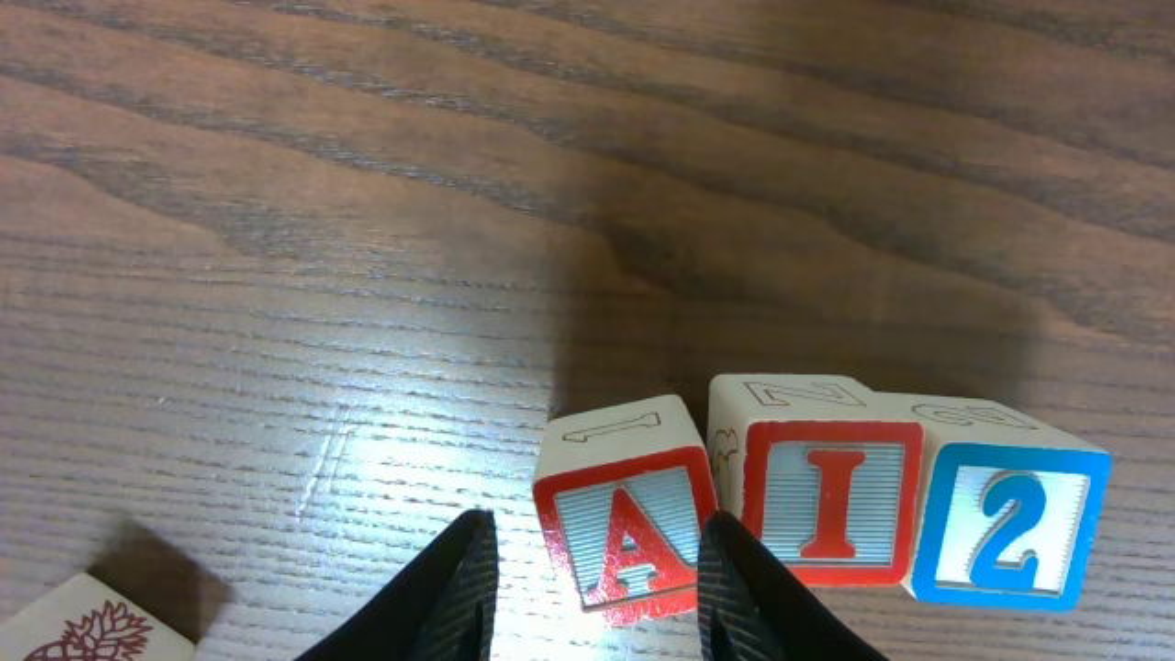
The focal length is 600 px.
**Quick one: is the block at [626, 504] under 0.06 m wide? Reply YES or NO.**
YES

